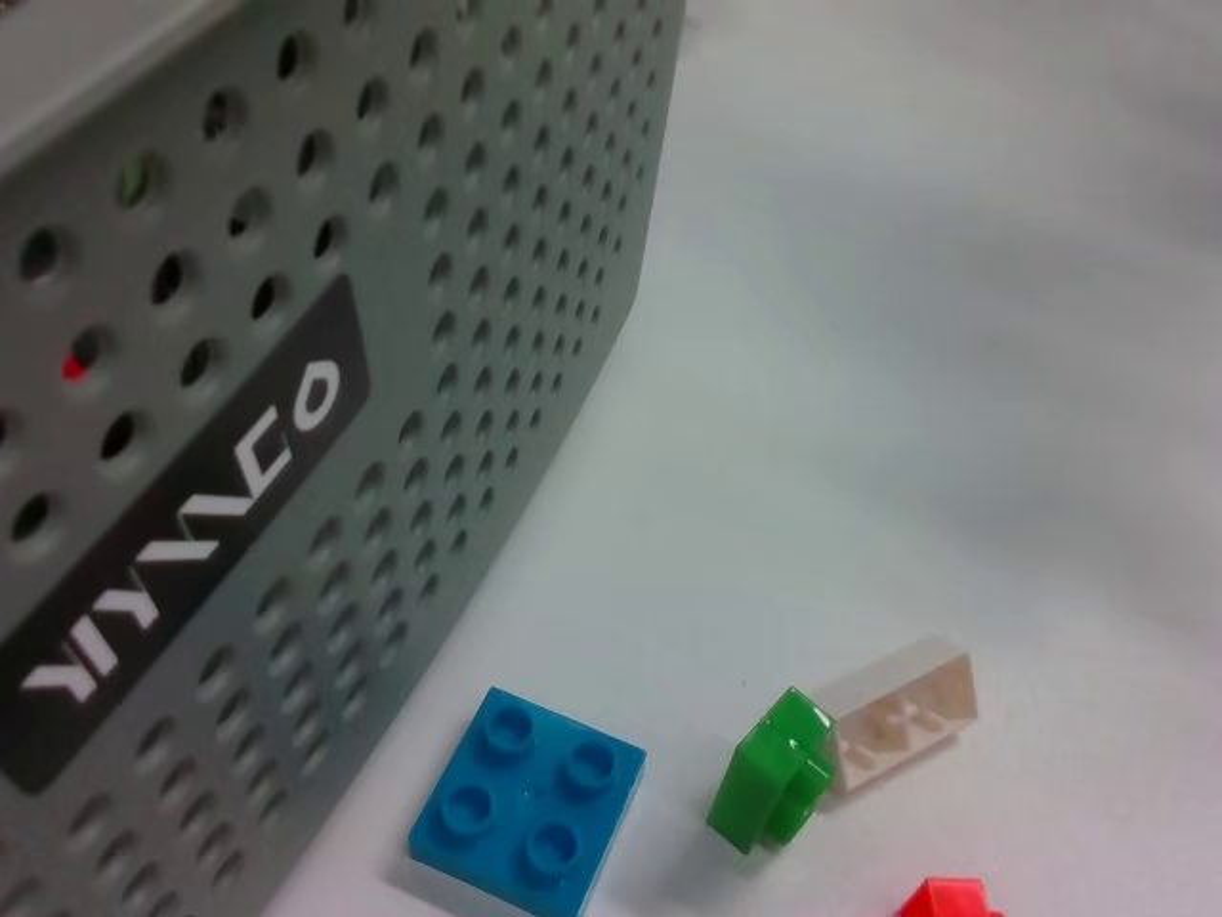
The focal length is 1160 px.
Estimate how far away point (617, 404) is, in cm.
27.0
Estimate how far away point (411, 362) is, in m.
0.149
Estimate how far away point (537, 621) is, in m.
0.233
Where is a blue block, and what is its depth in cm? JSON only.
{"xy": [529, 791], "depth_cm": 20.0}
